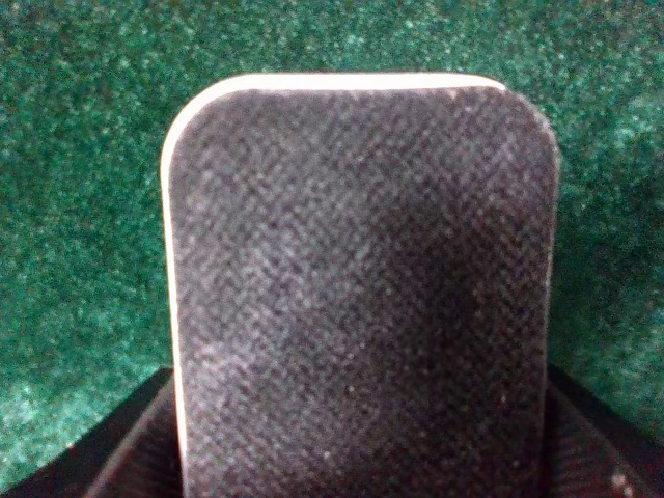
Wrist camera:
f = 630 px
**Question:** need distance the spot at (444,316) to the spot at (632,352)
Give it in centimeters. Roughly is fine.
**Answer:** 7cm

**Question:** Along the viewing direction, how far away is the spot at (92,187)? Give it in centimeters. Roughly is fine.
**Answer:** 11cm

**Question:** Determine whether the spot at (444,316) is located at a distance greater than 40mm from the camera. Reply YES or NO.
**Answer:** YES

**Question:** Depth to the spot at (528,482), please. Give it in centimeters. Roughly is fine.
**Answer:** 9cm

